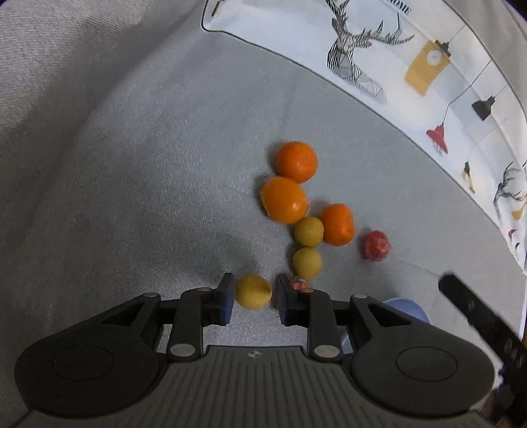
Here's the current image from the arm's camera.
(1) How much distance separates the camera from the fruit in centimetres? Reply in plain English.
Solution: Maybe 19.8 cm.
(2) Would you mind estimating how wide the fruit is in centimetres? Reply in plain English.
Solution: About 3.6 cm.
